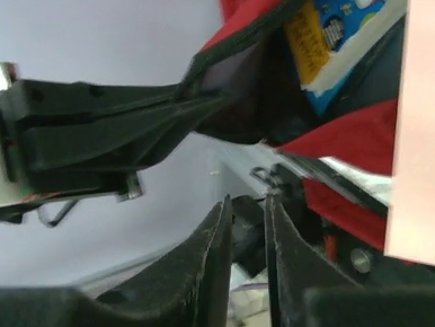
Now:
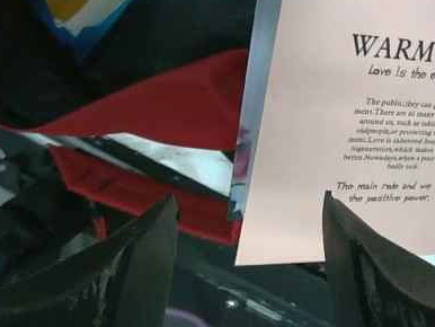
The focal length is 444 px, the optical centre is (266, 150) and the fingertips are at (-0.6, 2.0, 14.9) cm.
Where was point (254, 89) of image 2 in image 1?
[398, 122]
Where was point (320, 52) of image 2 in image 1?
[433, 95]
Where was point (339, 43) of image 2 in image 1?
out of view
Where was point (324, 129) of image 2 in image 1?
out of view
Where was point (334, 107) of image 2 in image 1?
out of view
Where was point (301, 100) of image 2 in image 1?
[423, 129]
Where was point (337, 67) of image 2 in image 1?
out of view
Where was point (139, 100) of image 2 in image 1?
[338, 134]
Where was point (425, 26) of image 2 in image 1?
out of view
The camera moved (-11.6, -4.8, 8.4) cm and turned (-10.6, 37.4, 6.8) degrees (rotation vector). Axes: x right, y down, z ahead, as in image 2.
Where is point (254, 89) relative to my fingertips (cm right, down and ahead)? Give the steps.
Same point in image 1: (398, 122)
Lens distortion: small
With the camera's turn undone = (398, 122) rotated by (10.6, -37.4, -6.8) degrees = (86, 35)
Parallax in x = 86 - 254 = -168 px
Pixels from centre = 86 - 266 = -180 px
Depth = (focal length · move right - pixels from centre · move ahead) / parallax = (444 · (-11.6) - (-180) · 8.4) / (-168) = (-5150.4 - (-1512)) / (-168) = -3638.4 / (-168) = 21.7 cm
Right of the camera = (x - centre x) · depth / focal length = (254 - 266) · 21.7 / 444 = -0.6 cm
Down from the camera = (y - centre y) · depth / focal length = (89 - 150) · 21.7 / 444 = -3.0 cm
Offset = (right, down, depth) - fingertips = (-0.6, -3.0, 21.7) - (-0.6, 2.0, 14.9) = (0.0, -5.0, 6.8) cm
Between the fingers? no
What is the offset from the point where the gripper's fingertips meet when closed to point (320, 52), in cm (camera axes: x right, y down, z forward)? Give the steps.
Same point in image 1: (433, 95)
Lens distortion: small
With the camera's turn undone = (433, 95) rotated by (10.6, -37.4, -6.8) degrees = (119, 6)
Parallax in x = 119 - 320 = -201 px
Pixels from centre = 119 - 266 = -147 px
Depth = (focal length · move right - pixels from centre · move ahead) / parallax = (444 · (-11.6) - (-147) · 8.4) / (-201) = (-5150.4 - (-1234.8)) / (-201) = -3915.6 / (-201) = 19.5 cm
Right of the camera = (x - centre x) · depth / focal length = (320 - 266) · 19.5 / 444 = 2.4 cm
Down from the camera = (y - centre y) · depth / focal length = (52 - 150) · 19.5 / 444 = -4.3 cm
Offset = (right, down, depth) - fingertips = (2.4, -4.3, 19.5) - (-0.6, 2.0, 14.9) = (3.0, -6.3, 4.6) cm
Between the fingers? no
